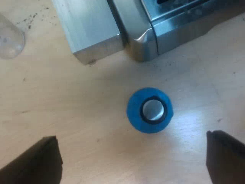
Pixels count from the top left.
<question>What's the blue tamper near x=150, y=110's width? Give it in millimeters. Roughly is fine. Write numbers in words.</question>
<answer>fifty millimetres</answer>
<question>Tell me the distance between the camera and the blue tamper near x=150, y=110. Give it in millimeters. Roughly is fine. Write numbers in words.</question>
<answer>one hundred ninety-four millimetres</answer>
